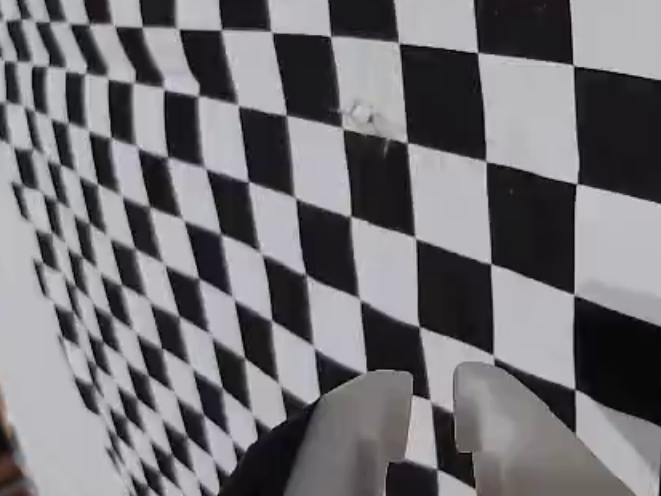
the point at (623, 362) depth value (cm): 15
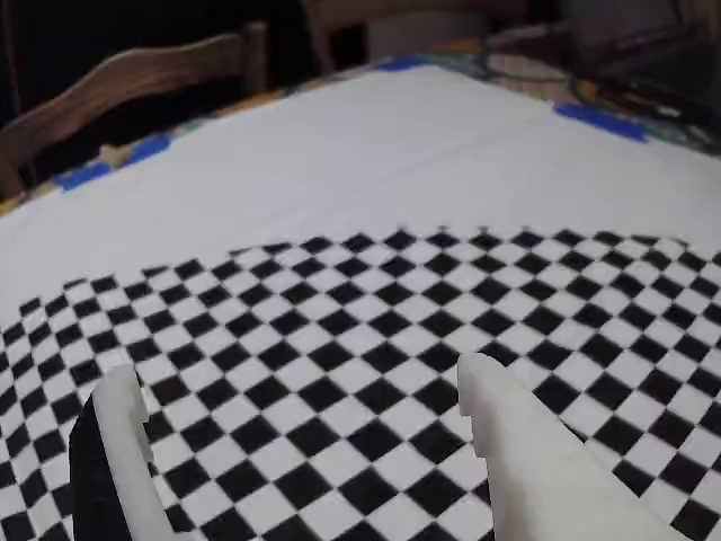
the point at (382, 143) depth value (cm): 57
